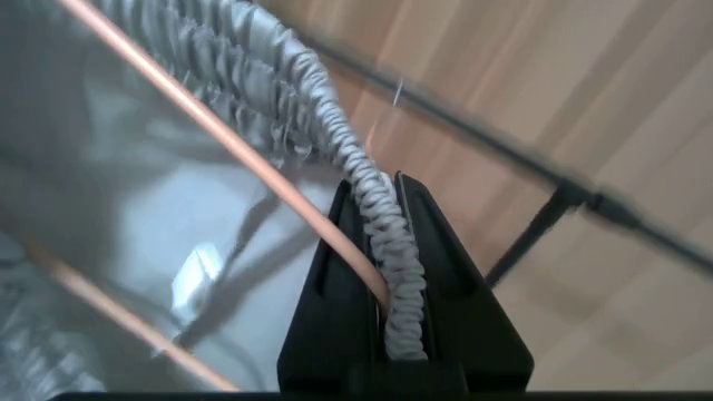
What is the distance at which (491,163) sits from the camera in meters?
0.72

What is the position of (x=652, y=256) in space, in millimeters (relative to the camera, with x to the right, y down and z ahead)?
(614, 113, 739)

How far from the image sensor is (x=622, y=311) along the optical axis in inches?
32.13

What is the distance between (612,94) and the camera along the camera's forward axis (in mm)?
602

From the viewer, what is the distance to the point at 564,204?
393 millimetres

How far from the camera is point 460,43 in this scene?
0.63 m

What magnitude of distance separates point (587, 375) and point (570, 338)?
154mm

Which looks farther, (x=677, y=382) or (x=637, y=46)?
(x=677, y=382)

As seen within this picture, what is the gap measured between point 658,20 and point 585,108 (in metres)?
0.15

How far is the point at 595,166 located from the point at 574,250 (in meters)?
0.20

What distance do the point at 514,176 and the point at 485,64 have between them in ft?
0.75

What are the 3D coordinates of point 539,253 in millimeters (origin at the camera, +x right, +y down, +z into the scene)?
(410, 114, 797)

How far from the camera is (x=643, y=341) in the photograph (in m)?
0.84

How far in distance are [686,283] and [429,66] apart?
0.69m

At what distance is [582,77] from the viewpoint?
1.977ft

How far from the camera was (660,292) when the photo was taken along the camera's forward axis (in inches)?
30.33

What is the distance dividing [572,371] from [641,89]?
73.5cm

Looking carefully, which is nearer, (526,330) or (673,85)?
(673,85)

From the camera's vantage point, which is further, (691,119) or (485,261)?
(485,261)

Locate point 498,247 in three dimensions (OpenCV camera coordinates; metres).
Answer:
(0.324, 0.103, 0.812)

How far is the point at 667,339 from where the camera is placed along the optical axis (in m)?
0.81
